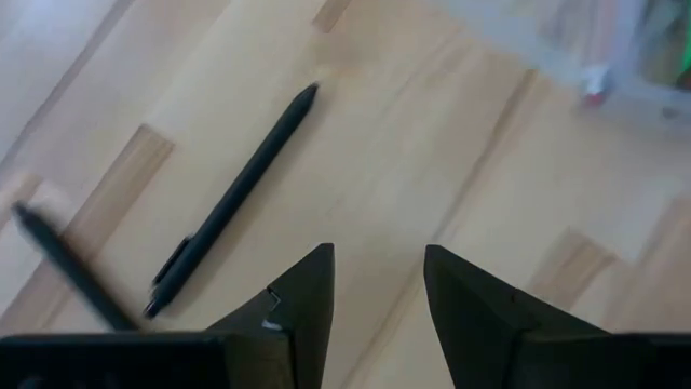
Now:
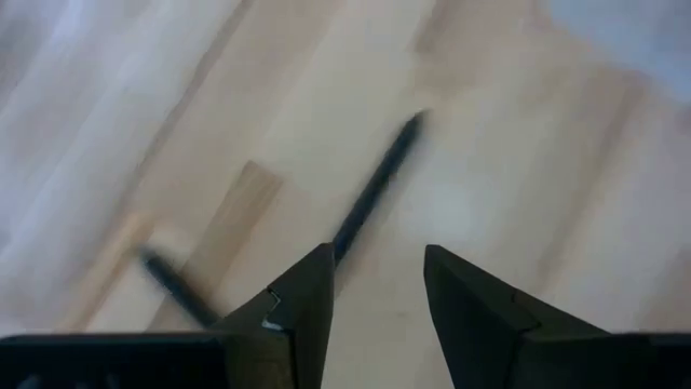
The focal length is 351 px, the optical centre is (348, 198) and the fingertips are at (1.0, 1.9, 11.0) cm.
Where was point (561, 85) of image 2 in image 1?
[455, 69]
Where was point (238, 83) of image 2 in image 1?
[138, 45]
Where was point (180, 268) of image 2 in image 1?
[63, 229]
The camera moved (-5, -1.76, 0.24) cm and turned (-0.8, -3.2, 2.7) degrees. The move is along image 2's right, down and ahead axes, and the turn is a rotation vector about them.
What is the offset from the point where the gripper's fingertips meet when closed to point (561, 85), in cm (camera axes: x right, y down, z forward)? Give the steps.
In image 1: (455, 69)
Lens distortion: small
Without the rotation = (455, 69) rotated by (0.8, 3.2, -2.7) degrees = (471, 55)
Disparity in x = 471 - 561 = -90 px
Pixels from centre = 471 - 348 = 123 px
Depth = (focal length · move right - pixels from centre · move ahead) / disparity = (351 · (-5) - 123 · 0.24) / (-90) = (-1755 - 29.52) / (-90) = -1784.52 / (-90) = 19.8 cm
Right of the camera ≈ 12.2 cm
Down from the camera ≈ -6.4 cm
From the fingertips = (right, down, depth) - fingertips = (12.2, -6.4, 19.8) - (1.0, 1.9, 11.0) = (11.2, -8.3, 8.8) cm
Between the fingers? no
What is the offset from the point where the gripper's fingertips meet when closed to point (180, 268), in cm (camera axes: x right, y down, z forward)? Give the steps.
In image 1: (63, 229)
Lens distortion: small
Without the rotation = (63, 229) rotated by (0.8, 3.2, -2.7) degrees = (96, 235)
Disparity in x = 96 - 180 = -84 px
Pixels from centre = 96 - 348 = -252 px
Depth = (focal length · move right - pixels from centre · move ahead) / disparity = (351 · (-5) - (-252) · 0.24) / (-84) = (-1755 - (-60.48)) / (-84) = -1694.52 / (-84) = 20.2 cm
Right of the camera = (x - centre x) · depth / focal length = (180 - 348) · 20.2 / 351 = -9.7 cm
Down from the camera = (y - centre y) · depth / focal length = (268 - 198) · 20.2 / 351 = 4.0 cm
From the fingertips = (right, down, depth) - fingertips = (-9.7, 4.0, 20.2) - (1.0, 1.9, 11.0) = (-10.7, 2.1, 9.2) cm
Between the fingers? no
